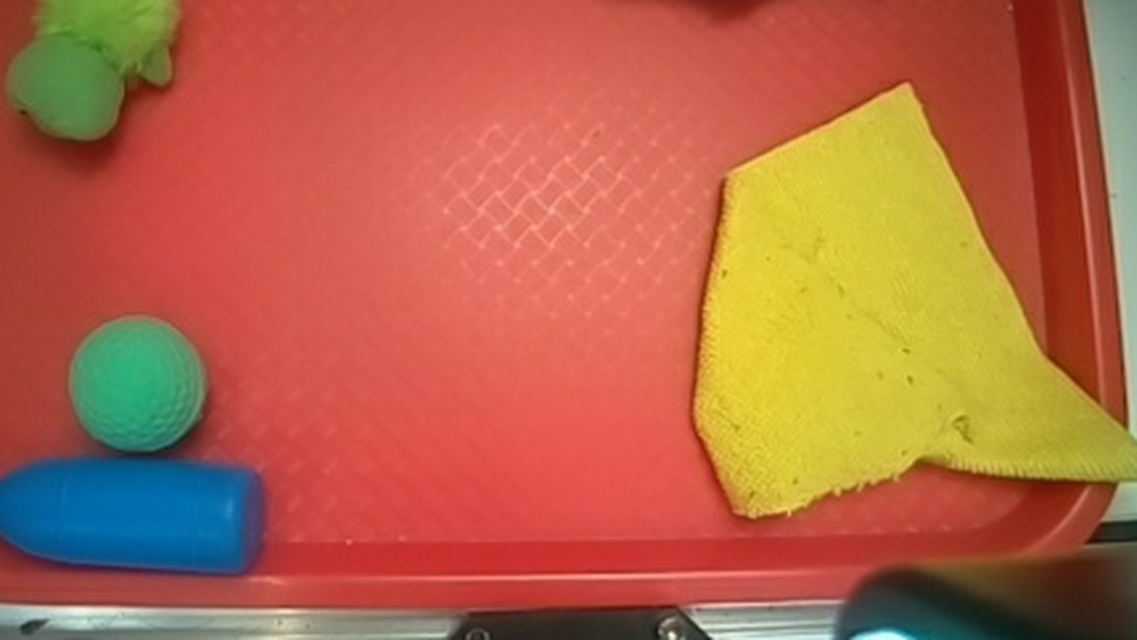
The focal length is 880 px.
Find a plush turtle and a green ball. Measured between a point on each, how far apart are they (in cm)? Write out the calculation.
Plush turtle: at (91, 46), depth ≈ 26.6 cm
Green ball: at (133, 384), depth ≈ 24.9 cm
Offset in the image plane ≈ 10.7 cm
Depth offset = 26.6 − 24.9 = 1.7 cm
Total distance = √(offset in the image plane² + depth offset²) = √(10.7² + 1.7²) = 10.8 cm
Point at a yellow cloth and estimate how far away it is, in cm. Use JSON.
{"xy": [868, 337], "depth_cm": 28.0}
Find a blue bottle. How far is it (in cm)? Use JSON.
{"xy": [101, 517], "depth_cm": 25.0}
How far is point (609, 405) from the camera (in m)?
0.283
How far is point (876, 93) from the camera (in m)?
0.298
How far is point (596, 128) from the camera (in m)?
0.292
